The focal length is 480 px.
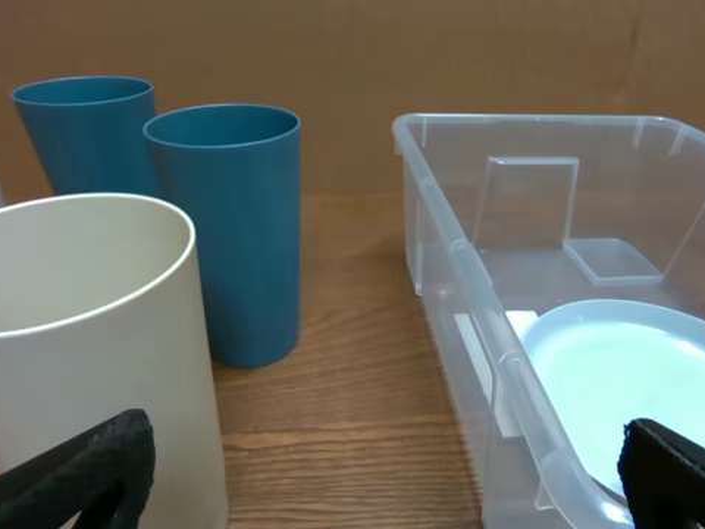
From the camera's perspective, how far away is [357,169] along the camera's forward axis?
1.984ft

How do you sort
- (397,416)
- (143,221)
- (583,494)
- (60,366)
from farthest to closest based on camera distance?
(397,416) > (143,221) > (60,366) > (583,494)

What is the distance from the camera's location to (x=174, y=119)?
12.02 inches

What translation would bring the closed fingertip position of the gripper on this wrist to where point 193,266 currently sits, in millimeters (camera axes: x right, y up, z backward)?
(-61, 33, -74)

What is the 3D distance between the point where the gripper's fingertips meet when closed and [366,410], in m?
0.22

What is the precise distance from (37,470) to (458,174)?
1.331 feet

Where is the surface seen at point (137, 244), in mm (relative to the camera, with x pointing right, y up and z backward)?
(-90, 8, -207)

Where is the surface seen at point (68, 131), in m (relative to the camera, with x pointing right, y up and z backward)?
(-0.187, 0.088, -0.328)

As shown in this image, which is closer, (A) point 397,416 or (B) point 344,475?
(B) point 344,475

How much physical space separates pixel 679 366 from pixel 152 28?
0.57 meters

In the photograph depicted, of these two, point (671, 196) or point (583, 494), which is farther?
point (671, 196)

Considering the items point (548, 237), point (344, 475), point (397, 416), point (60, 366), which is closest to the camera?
point (60, 366)

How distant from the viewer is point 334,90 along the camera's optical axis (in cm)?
55.1

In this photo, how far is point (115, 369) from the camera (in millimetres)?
146

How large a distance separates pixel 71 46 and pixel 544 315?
1.765 ft

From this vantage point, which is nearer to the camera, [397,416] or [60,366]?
[60,366]

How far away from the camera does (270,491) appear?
0.867 feet

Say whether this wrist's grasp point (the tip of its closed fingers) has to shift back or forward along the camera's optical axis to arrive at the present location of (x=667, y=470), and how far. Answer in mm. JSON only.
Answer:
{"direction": "back", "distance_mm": 19}

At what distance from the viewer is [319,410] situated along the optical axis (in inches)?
12.28

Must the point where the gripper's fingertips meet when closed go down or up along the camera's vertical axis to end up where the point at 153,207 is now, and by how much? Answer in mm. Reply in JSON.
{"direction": "up", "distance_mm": 56}

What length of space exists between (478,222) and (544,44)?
24.4 cm

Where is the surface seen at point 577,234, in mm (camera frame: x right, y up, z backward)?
(236, 32, -481)

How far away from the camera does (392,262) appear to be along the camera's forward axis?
468mm

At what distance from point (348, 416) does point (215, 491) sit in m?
0.10

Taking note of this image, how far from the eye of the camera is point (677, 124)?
0.41 meters

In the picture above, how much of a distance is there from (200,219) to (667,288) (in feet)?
1.33

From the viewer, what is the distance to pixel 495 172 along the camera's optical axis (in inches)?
17.28
